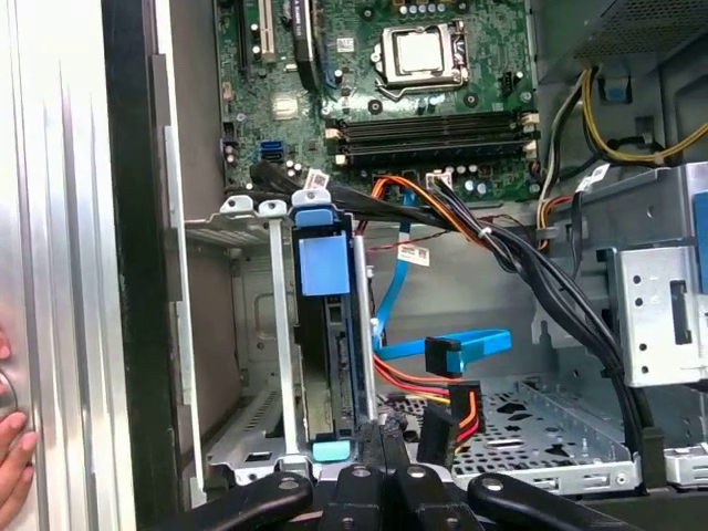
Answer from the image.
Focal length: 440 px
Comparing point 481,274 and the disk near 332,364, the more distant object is point 481,274.
